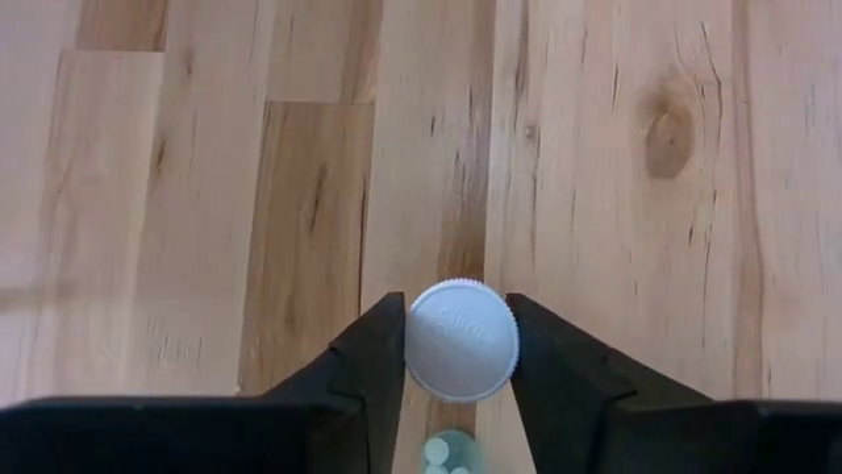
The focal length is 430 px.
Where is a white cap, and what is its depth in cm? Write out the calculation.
Location: (463, 344)
Endpoints: (462, 279), (462, 402)
Size in the image = 402 - 279 = 123 px
Physical size ≈ 2.5 cm
Distance = focal length * physical size / size in the image = 430 * 2.5 / 123 = 8.7 cm
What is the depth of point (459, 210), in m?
0.16
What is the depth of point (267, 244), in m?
0.16
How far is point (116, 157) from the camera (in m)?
0.17
